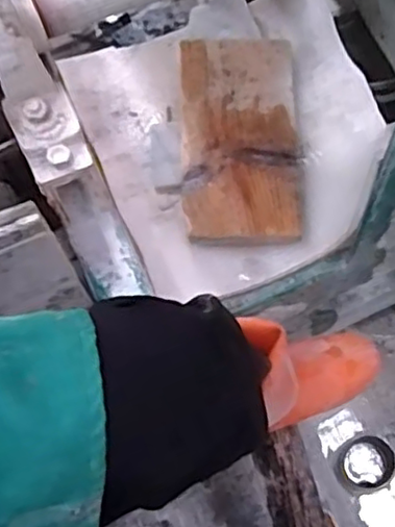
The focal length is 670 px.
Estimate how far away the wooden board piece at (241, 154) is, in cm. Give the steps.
Edges: (240, 39), (243, 245)
True size ≈ 22.5 cm
Size in the image = √((243 - 240)² + (245 - 39)²) = 206 px
Depth = focal length · true size / size in the image = 670 · 22.5 / 206 = 73.2 cm
